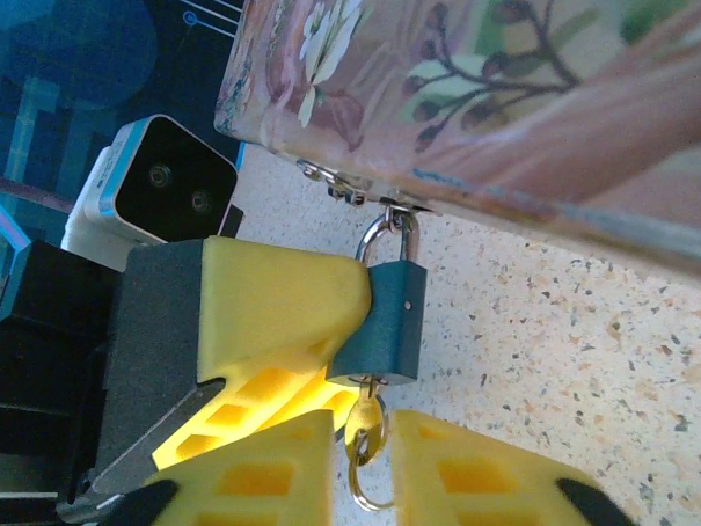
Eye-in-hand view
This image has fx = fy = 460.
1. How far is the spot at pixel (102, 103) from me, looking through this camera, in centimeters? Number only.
55.8
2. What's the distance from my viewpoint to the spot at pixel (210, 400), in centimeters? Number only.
9.2
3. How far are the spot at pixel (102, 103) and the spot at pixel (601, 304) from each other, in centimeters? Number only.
61.2
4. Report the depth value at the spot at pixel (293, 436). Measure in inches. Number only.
3.1
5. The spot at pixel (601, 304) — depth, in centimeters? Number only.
11.8
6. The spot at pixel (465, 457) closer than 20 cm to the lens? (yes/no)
yes
